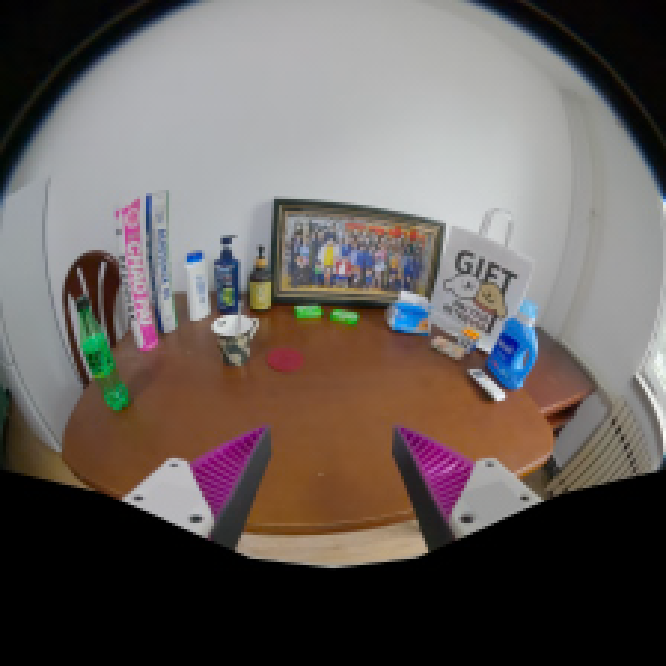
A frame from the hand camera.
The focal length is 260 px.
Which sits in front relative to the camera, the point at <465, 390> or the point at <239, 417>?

The point at <239, 417>

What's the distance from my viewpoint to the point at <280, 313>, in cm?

82.0cm

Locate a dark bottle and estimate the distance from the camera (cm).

<227, 277>, 71.0cm

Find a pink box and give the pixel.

<135, 269>

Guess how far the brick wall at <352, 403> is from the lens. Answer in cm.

Can't see any brick wall

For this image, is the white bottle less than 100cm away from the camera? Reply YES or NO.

YES

